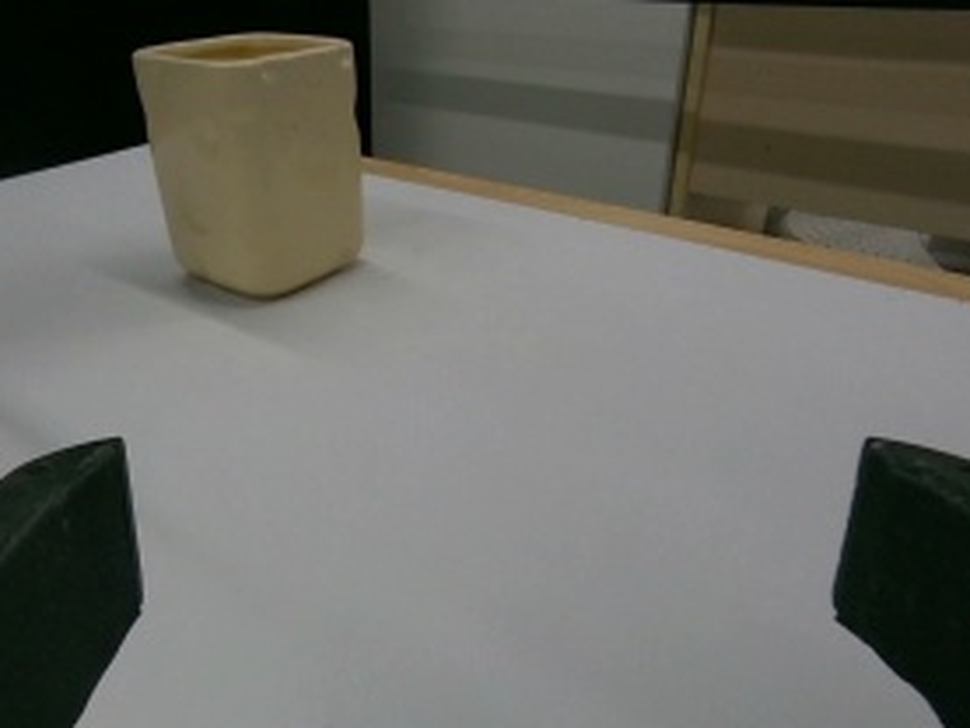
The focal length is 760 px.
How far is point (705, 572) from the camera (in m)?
0.210
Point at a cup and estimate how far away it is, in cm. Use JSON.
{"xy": [246, 96], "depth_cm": 31.7}
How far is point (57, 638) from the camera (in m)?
0.075
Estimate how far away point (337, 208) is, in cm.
37.4
